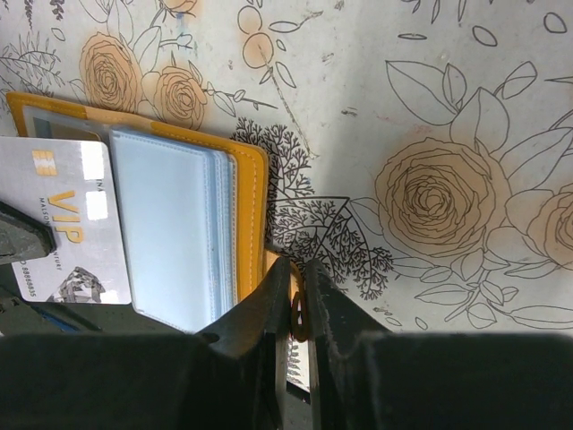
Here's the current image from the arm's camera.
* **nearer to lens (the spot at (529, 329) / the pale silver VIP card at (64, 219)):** The spot at (529, 329).
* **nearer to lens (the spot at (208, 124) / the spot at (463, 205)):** The spot at (463, 205).
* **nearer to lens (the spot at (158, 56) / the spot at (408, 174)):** The spot at (408, 174).
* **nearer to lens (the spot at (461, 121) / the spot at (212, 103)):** The spot at (461, 121).
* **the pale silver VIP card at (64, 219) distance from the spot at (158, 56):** 8.5 cm.
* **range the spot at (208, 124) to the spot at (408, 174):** 8.1 cm.
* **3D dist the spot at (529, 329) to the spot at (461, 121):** 6.9 cm.
